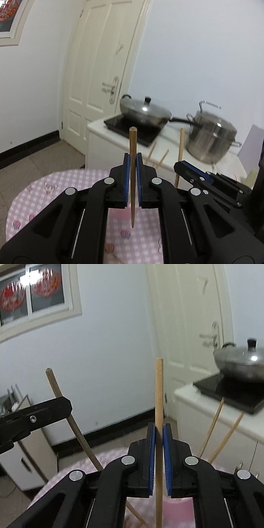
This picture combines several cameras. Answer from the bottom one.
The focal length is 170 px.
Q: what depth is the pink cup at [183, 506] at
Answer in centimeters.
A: That's 22.0 centimeters.
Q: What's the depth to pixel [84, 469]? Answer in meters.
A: I'd estimate 0.465 meters.
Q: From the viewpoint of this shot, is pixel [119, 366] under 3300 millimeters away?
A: Yep
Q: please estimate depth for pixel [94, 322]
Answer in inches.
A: I'd say 56.9 inches.
